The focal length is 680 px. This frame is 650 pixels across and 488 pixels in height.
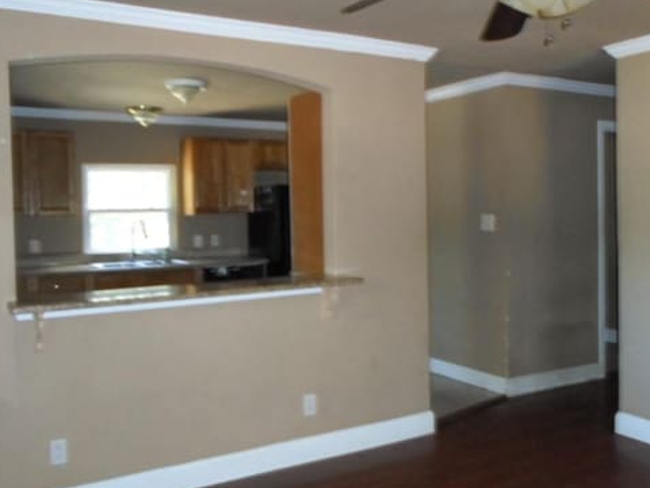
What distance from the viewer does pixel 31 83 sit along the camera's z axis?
484cm

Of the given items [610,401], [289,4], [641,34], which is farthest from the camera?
[610,401]

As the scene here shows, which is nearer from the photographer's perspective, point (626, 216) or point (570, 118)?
point (626, 216)

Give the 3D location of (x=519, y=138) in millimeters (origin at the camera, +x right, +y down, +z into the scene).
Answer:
(1424, -769, 4945)

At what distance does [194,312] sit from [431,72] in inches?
96.1

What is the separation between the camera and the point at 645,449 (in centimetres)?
386

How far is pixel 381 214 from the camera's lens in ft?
13.1

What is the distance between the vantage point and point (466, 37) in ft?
12.2

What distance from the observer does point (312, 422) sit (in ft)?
12.4

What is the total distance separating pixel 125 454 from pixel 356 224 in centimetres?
171

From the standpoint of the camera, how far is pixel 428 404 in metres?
4.19

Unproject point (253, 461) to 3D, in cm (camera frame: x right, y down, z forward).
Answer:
(-37, 113, 357)

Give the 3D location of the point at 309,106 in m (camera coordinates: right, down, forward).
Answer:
(-0.09, -0.81, 4.00)

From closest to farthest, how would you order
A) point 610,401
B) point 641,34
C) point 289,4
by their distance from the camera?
point 289,4 < point 641,34 < point 610,401

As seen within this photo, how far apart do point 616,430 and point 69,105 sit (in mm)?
4937

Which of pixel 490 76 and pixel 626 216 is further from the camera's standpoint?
pixel 490 76

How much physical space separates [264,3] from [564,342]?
11.6 ft

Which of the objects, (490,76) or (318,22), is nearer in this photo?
(318,22)

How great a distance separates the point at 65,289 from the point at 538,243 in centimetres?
381

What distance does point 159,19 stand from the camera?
321 centimetres

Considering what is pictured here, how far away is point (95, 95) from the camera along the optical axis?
17.6 ft

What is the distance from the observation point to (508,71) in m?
4.73

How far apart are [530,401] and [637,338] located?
1.07 meters
